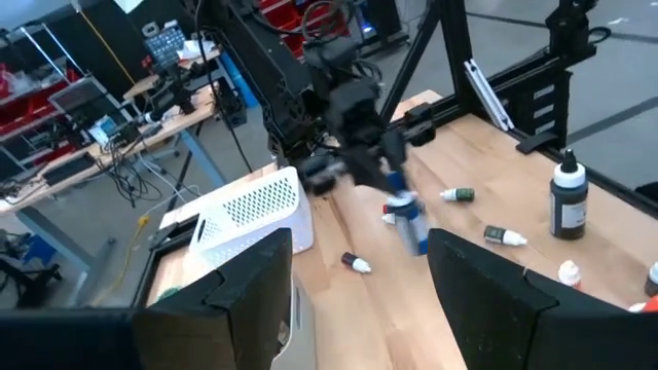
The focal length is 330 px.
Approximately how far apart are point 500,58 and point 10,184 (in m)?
3.596

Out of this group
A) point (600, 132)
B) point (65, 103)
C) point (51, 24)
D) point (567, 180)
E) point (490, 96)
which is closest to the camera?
point (567, 180)

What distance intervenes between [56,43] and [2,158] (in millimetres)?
1523

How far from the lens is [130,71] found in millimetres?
3938

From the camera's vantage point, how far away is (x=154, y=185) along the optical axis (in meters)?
3.357

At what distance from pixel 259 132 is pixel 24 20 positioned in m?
2.895

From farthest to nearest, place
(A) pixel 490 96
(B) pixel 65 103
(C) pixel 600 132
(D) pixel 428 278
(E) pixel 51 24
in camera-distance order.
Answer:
(E) pixel 51 24
(B) pixel 65 103
(C) pixel 600 132
(A) pixel 490 96
(D) pixel 428 278

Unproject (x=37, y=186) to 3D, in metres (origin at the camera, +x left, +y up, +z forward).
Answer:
(1.710, 0.008, 1.913)

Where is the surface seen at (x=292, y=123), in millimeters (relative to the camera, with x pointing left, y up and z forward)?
(72, 117, 608)

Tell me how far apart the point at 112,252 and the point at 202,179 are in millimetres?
932

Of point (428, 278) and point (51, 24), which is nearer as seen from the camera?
point (428, 278)

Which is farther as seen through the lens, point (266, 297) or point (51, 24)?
point (51, 24)

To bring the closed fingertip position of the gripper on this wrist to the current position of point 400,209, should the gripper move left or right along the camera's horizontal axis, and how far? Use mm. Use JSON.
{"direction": "right", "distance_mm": 71}

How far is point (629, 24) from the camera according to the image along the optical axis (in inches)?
93.09

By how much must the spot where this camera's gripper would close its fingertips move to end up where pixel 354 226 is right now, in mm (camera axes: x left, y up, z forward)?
(-27, -45, 445)

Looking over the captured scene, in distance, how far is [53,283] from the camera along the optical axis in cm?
258.7

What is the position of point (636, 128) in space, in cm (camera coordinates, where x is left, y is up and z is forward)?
(-146.5, 28.3, 158.2)

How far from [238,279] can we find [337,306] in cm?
40.0

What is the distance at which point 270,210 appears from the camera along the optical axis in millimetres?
655

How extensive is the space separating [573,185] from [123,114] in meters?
3.842

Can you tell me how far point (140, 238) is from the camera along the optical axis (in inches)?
105.22

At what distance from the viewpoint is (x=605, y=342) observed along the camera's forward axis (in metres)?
0.045

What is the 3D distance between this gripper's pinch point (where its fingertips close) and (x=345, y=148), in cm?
30.3

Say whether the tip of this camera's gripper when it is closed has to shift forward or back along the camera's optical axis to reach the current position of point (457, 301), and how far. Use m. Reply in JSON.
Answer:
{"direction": "back", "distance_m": 0.023}

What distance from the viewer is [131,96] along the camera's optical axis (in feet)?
11.383

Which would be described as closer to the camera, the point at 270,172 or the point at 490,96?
the point at 490,96

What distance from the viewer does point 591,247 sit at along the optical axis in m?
0.376
